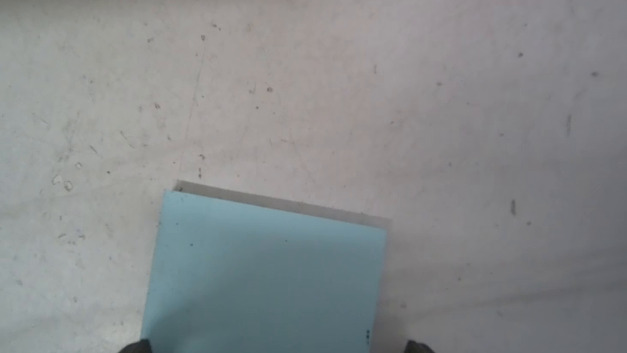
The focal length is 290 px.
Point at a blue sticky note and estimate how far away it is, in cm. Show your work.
Location: (263, 290)
Edges: (144, 313), (369, 346)
Apparent span = √((369 - 144)² + (346 - 313)²) = 227 px
Physical span ≈ 7.8 cm
Distance from the camera = focal length · physical span / apparent span = 290 · 7.8 / 227 = 10.0 cm
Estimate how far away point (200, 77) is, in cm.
10.6
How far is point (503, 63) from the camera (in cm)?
9.9
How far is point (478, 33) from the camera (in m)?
0.100
